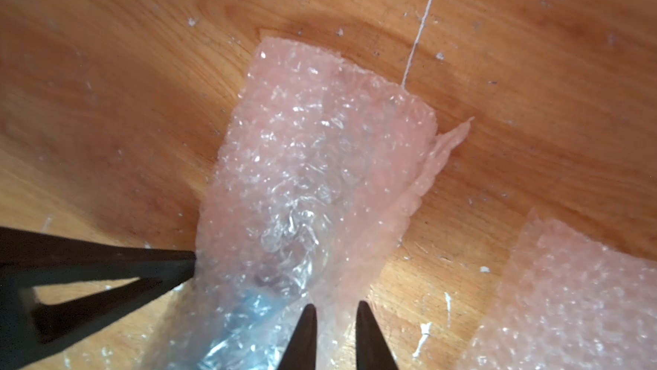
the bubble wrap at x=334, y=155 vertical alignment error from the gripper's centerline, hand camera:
4 cm up
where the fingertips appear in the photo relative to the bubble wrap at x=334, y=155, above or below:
below
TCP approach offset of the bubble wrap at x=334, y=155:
5 cm
